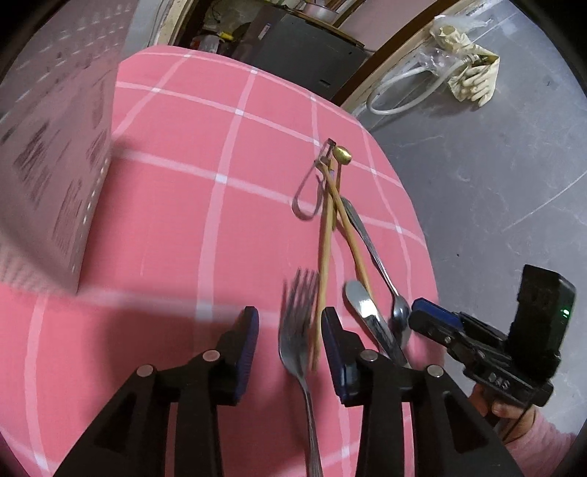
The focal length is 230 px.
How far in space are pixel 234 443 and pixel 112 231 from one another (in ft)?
0.460

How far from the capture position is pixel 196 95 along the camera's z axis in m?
0.186

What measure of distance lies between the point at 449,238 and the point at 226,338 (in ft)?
2.230

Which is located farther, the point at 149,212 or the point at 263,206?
the point at 263,206

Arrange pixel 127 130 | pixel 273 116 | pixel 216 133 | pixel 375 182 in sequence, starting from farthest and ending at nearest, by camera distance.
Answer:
pixel 375 182, pixel 273 116, pixel 216 133, pixel 127 130

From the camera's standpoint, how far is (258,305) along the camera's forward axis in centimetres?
13.6

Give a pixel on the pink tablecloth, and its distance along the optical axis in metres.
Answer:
(176, 205), 0.136 metres

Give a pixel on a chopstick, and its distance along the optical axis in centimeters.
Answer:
(323, 278), 17.0 centimeters

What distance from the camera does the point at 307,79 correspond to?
0.877m

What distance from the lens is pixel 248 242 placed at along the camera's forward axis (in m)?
0.155

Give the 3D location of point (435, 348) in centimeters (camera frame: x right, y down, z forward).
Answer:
(17.7, 11.3, 21.8)

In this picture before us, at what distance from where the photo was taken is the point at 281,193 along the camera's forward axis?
0.194m

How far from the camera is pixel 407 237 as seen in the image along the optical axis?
25.9 cm

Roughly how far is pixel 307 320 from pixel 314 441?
0.087 m

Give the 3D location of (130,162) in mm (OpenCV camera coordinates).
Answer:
(-118, -69, 126)

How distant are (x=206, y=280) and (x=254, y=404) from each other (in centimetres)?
7.7

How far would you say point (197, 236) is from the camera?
5.34 inches

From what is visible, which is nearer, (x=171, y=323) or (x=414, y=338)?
(x=171, y=323)

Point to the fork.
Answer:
(297, 330)

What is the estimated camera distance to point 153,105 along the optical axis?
153 millimetres
